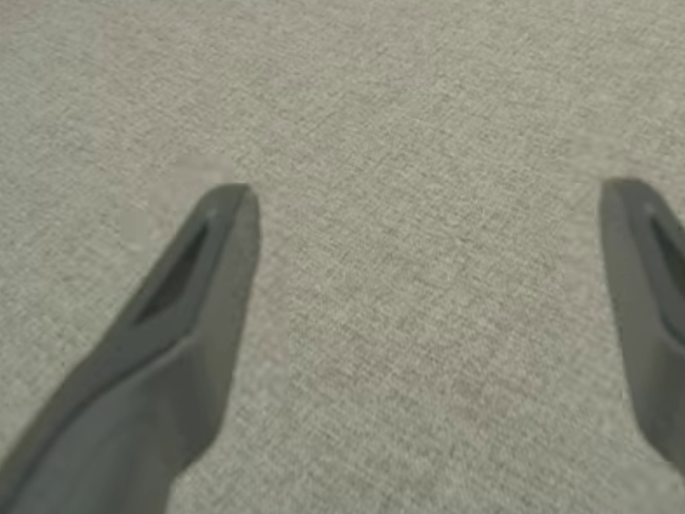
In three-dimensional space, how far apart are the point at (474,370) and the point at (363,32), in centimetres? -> 13.9 centimetres
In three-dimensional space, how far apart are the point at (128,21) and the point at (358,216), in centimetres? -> 15.0 centimetres
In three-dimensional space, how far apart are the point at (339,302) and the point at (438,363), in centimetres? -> 3.0 centimetres
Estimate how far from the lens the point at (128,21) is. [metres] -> 0.318 metres
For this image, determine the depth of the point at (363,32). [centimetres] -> 27.9 centimetres
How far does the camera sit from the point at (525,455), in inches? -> 6.6 inches
